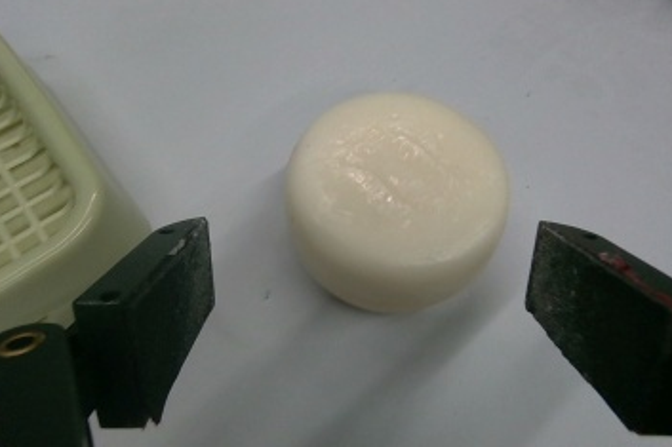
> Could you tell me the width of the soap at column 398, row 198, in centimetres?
6.0 centimetres
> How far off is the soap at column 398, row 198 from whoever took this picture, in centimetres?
11.2 centimetres
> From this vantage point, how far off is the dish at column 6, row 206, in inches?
5.2 inches
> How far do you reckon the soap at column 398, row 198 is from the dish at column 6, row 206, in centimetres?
12.4 centimetres
